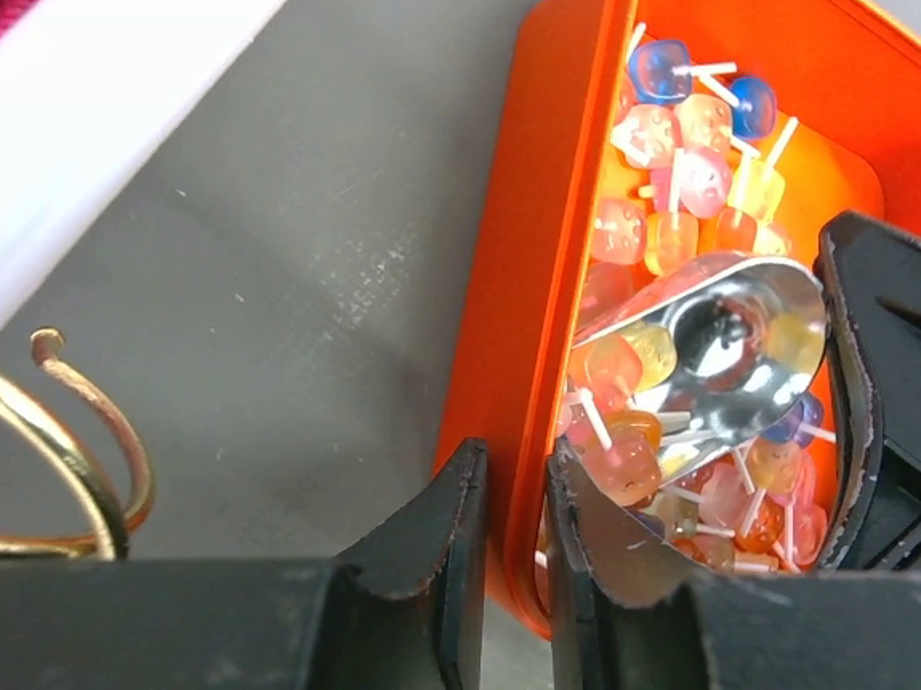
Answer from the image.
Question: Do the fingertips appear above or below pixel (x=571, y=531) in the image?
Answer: Above.

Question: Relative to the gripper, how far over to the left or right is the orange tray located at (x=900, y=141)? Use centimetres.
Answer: Right: 15 centimetres.

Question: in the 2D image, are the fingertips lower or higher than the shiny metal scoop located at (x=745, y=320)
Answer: Lower.

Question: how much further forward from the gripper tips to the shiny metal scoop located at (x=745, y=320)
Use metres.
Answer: 0.06 metres.

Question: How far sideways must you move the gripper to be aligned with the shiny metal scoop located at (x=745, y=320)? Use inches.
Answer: Right: 3 inches.

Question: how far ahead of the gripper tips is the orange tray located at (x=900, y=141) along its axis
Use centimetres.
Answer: 15 centimetres.

